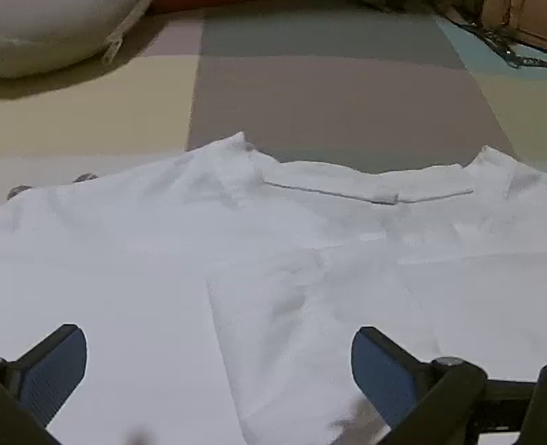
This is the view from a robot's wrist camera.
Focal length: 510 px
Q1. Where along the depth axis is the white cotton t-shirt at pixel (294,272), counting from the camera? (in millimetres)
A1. 257 millimetres

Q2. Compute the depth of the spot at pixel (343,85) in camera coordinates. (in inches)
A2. 15.2 inches

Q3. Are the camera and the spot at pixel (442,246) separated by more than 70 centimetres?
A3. no

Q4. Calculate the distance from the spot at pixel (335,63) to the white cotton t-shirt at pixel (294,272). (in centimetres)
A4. 21.9 centimetres

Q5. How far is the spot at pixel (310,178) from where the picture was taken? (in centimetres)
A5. 30.3 centimetres

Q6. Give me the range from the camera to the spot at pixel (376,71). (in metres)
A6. 0.403 metres

